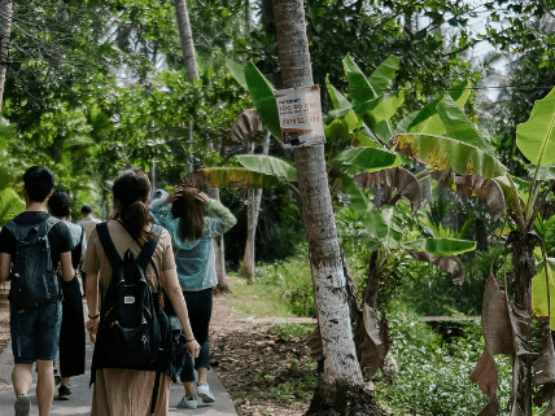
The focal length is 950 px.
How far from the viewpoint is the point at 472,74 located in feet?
42.3

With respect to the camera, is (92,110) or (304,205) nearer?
(304,205)

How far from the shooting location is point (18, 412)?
6644 mm

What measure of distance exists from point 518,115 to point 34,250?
1526cm

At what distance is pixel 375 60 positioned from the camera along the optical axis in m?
11.3

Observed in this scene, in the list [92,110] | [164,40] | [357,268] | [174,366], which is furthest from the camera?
[164,40]

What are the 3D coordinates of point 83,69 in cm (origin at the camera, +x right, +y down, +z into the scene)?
(-316, -227, 1524)

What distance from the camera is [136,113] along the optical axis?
1806 centimetres

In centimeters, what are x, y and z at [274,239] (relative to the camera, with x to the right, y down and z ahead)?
(-15, 109, 3345)

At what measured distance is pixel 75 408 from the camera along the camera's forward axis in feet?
26.2

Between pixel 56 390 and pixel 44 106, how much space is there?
26.4 feet

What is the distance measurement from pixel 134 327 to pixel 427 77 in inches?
312

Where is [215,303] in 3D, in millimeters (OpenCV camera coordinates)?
(-1204, 1867, 18417)

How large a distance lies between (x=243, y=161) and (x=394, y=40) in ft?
13.6

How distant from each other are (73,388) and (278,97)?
3695mm

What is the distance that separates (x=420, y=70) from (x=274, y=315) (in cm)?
585

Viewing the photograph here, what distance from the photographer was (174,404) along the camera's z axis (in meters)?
8.18

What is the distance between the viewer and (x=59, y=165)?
23021 mm

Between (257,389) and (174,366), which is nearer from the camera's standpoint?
(174,366)

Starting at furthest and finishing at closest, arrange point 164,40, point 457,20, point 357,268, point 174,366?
point 164,40 → point 357,268 → point 457,20 → point 174,366

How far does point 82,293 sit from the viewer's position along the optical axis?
7942 mm

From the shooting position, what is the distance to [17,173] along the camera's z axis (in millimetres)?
17626

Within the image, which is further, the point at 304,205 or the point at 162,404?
the point at 304,205
